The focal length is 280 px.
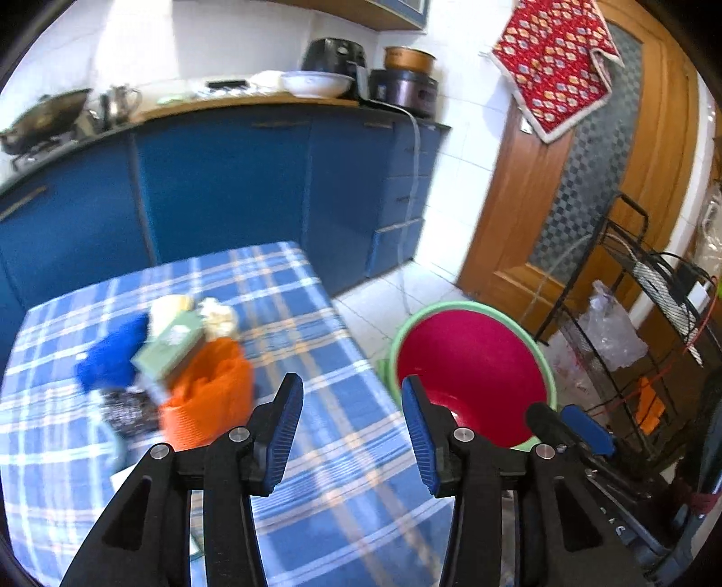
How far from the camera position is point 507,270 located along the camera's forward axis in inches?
44.86

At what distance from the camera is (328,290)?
1.143 metres

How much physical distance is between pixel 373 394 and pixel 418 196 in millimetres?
1194

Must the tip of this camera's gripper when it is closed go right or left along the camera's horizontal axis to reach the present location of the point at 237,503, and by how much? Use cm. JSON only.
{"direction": "left", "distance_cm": 2.7}

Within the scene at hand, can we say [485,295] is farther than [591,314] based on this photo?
Yes

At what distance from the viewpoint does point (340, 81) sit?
583 mm

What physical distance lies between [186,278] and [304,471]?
1.038ft

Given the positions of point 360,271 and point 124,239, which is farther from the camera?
point 360,271

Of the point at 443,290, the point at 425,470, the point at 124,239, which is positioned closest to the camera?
the point at 425,470

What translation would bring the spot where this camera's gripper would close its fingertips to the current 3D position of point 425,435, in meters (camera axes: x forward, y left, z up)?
(-0.051, -0.022, -0.005)

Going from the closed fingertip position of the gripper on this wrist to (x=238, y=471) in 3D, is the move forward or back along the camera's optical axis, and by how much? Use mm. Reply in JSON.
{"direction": "back", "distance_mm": 70}

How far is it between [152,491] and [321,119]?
82.8 centimetres

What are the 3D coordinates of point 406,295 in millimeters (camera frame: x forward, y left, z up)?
(1315, -246, 63)

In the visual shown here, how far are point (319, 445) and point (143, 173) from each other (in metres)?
0.595

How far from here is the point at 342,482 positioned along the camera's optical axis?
190mm

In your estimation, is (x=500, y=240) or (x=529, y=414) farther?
(x=500, y=240)

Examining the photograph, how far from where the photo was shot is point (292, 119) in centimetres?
58.1

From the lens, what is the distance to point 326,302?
35.3 centimetres

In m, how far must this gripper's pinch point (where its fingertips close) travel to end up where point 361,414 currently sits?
0.126

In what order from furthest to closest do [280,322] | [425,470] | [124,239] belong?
[124,239] > [280,322] > [425,470]

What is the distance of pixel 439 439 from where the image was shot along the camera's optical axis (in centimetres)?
7.6

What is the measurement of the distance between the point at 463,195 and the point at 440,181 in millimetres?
138

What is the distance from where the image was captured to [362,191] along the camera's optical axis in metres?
0.944

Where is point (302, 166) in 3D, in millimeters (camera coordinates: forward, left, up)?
(703, 149, 399)

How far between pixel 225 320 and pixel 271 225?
566 millimetres

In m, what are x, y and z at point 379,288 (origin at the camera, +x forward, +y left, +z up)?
(1.321, -0.117, 0.095)

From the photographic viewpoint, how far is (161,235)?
0.513 meters
